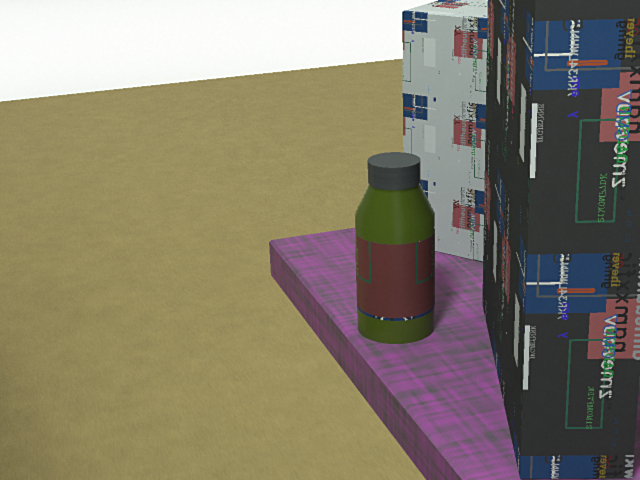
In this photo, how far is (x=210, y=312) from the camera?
8.884ft

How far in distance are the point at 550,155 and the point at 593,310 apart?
0.074m

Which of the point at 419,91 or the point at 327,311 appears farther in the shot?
the point at 419,91

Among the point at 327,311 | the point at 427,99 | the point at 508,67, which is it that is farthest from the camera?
the point at 427,99

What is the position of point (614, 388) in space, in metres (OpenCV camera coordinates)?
(0.132, 0.066, 0.515)

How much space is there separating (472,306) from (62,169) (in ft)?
10.628

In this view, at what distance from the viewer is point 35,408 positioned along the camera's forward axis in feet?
7.571

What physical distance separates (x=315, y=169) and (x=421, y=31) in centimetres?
295.7

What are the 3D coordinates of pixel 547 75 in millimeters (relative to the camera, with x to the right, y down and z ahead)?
(92, -66, 466)

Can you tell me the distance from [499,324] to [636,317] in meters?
0.120

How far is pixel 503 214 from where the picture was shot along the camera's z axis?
58.5 cm

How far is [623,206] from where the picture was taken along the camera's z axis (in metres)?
0.484

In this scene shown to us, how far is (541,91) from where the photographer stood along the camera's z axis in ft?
1.535

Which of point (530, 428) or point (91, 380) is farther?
point (91, 380)

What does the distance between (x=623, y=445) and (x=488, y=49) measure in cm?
23.9

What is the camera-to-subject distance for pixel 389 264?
653 mm

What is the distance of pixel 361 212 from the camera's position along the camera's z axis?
657mm

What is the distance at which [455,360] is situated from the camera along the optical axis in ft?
2.129

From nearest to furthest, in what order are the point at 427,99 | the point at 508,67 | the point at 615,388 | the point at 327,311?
the point at 615,388, the point at 508,67, the point at 327,311, the point at 427,99

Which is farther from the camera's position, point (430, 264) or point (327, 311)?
point (327, 311)

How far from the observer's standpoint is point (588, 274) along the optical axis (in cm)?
49.6

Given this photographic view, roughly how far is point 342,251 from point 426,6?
17.7cm

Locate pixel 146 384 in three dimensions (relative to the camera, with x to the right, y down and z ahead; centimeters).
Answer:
(-35.9, 29.9, 238.6)
